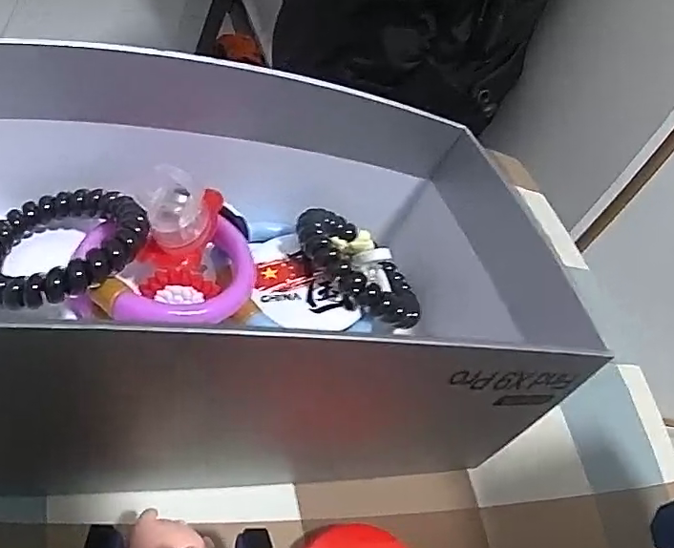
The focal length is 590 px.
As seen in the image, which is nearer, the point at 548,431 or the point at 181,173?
the point at 181,173

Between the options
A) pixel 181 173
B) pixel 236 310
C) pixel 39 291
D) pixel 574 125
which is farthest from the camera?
pixel 574 125

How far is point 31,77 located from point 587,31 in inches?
18.23

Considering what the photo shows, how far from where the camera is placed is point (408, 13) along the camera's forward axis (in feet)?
1.492

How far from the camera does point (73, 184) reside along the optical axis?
163 millimetres

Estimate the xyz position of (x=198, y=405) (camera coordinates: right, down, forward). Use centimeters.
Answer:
(-2.5, 2.3, 10.1)

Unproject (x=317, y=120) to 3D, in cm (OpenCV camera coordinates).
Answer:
(-0.4, -4.8, 18.0)

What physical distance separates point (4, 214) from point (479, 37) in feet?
1.338

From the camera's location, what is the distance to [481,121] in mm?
490

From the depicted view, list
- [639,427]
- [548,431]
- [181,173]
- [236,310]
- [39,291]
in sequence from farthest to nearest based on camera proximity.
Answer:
1. [639,427]
2. [548,431]
3. [181,173]
4. [236,310]
5. [39,291]

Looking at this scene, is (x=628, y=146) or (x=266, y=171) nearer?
(x=266, y=171)

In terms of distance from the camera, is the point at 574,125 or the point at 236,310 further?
the point at 574,125

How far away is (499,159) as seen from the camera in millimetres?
362

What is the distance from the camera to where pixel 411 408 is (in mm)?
127

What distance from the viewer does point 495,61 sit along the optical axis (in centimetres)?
46.9

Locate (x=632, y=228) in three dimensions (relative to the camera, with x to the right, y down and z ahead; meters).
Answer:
(0.262, -0.052, 0.472)

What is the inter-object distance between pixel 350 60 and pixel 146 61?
0.382 meters

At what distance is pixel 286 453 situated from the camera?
127mm

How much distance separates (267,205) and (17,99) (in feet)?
0.289

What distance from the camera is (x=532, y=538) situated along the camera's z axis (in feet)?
0.563

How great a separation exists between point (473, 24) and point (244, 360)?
43.7 centimetres

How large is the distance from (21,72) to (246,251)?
0.257 feet

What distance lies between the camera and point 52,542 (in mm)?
106
